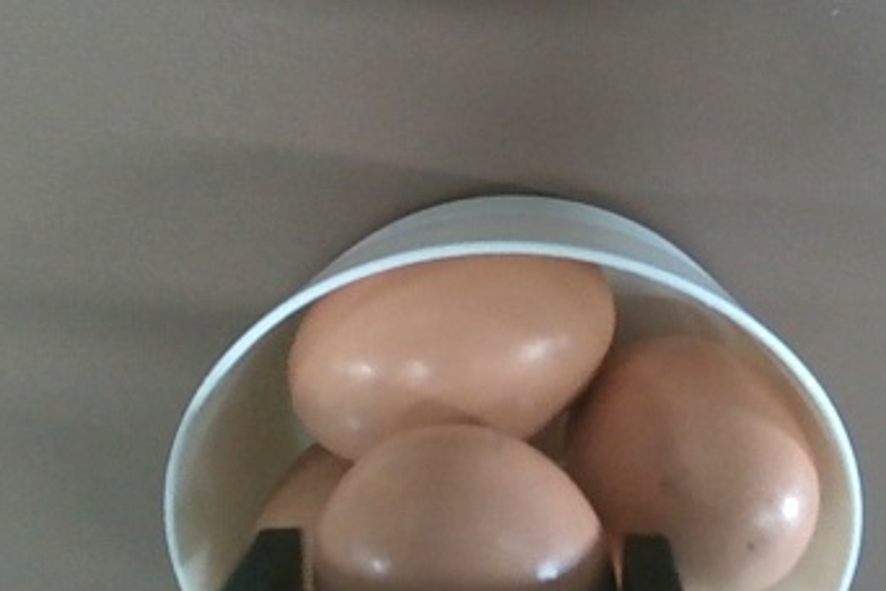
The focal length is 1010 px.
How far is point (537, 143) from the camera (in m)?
0.19
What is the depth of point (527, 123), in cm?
18.6
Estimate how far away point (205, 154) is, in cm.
18.8
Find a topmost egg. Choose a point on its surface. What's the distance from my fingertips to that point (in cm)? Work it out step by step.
Where the fingertips would meet: pixel (466, 589), depth ≈ 16.4 cm
Topmost egg: pixel (465, 571), depth ≈ 13.5 cm
Forward = object depth − fingertip depth = 13.5 − 16.4 = -2.9 cm
Right of the fingertips ≈ 0.2 cm
Down from the fingertips ≈ -1.3 cm
Straight-line distance = √(forward² + right² + down²) = √((-2.9)² + 0.2² + (-1.3)²) = 3.2 cm
